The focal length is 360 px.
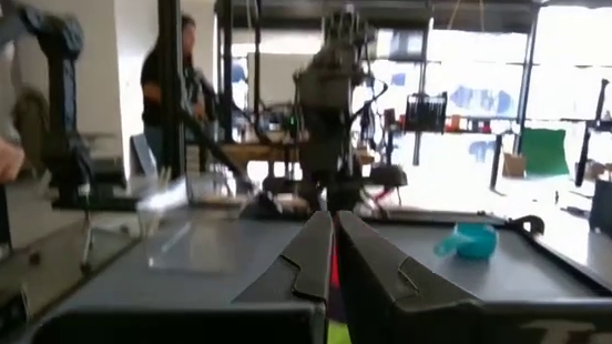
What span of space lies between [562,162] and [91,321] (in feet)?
15.649

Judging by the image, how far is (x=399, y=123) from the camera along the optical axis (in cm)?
403.9

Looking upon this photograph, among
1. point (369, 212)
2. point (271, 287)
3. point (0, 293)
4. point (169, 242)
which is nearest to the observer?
point (271, 287)

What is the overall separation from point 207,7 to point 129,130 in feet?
4.484

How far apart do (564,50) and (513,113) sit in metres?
0.857

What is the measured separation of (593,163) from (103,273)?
461.6 centimetres

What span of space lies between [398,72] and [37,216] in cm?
385.8

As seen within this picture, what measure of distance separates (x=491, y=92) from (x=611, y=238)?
191.0 cm

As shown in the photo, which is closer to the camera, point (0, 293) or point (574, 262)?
point (0, 293)

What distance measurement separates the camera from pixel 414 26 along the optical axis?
4195 mm

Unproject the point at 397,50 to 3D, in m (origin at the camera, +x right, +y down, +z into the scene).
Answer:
(1.073, -1.425, 4.232)

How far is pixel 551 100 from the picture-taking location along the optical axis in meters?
4.084

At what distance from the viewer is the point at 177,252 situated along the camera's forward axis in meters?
0.523

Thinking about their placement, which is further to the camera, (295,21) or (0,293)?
(295,21)

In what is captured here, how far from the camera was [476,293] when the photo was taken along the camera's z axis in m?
0.497

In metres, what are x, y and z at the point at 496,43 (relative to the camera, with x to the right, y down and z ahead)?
(2.168, -1.460, 4.086)

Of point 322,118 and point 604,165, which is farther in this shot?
point 604,165

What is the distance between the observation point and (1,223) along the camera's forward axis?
8.547 feet

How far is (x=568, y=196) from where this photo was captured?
143.59 inches

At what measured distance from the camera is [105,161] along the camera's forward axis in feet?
9.217

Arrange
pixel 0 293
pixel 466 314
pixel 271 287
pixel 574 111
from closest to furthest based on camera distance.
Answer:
pixel 466 314
pixel 271 287
pixel 0 293
pixel 574 111

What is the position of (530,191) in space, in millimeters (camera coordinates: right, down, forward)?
(2406, 208, 3844)

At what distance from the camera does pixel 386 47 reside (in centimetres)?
424.5
